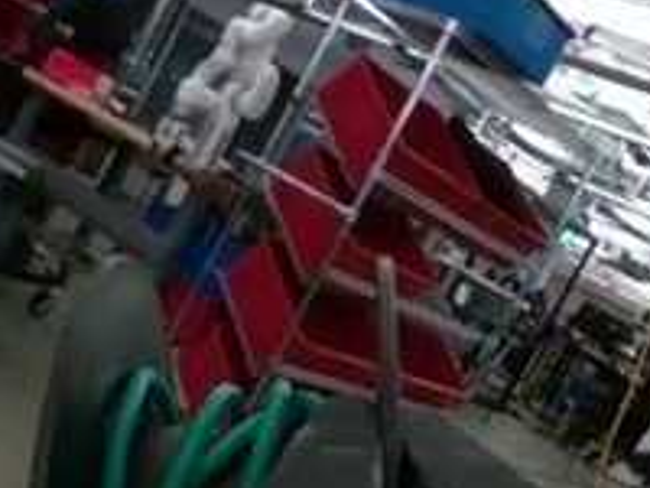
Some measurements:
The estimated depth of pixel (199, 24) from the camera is 517.5 centimetres.
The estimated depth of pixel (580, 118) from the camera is 515.5 centimetres.
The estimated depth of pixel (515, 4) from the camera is 317.8 centimetres.
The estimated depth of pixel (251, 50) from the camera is 359.8 centimetres.
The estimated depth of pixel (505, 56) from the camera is 326.3 centimetres.
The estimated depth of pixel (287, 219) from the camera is 327.7 centimetres.
